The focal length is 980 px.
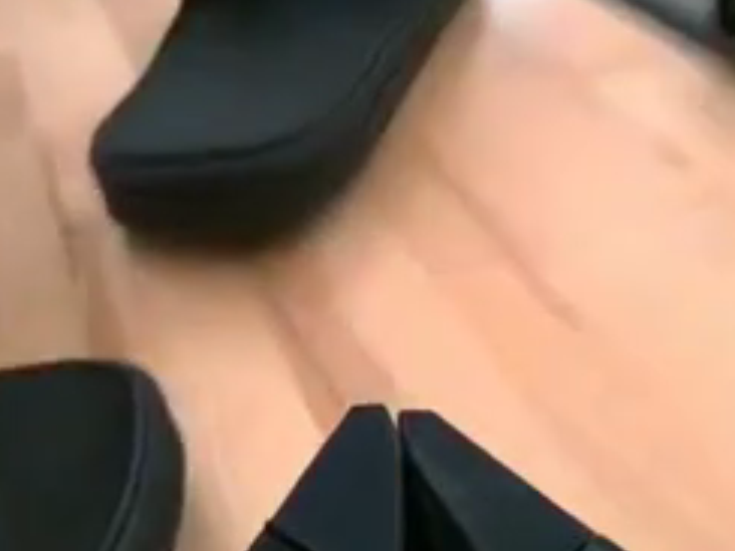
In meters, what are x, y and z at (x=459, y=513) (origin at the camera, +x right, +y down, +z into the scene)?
(0.007, 0.019, 0.079)

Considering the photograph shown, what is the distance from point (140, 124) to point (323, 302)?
0.089m

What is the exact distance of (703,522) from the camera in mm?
201

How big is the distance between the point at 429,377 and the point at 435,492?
0.159 m

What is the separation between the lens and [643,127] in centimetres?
32.0

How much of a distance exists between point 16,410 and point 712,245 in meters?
0.184

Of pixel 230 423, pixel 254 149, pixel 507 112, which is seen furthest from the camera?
pixel 507 112

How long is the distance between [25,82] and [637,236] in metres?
0.266

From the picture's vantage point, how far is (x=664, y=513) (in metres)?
0.204

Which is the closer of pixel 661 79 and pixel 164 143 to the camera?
pixel 164 143

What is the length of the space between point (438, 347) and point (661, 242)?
0.072m

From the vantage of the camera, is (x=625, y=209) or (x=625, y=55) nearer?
(x=625, y=209)

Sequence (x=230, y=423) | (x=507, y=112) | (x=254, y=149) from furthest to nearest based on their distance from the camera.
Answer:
(x=507, y=112)
(x=254, y=149)
(x=230, y=423)

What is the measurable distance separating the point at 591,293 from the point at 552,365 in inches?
1.16

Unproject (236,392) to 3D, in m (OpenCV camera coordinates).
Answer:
(-0.033, 0.030, 0.245)

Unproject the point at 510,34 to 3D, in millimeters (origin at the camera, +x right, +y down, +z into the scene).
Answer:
(55, -94, 386)

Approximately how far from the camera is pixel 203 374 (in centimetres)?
25.2

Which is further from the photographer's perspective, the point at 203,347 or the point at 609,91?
the point at 609,91

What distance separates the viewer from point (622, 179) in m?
0.298

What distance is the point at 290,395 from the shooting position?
0.243m

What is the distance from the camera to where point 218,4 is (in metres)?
0.396

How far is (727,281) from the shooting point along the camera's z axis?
257 mm

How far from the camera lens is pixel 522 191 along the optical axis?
0.985 feet
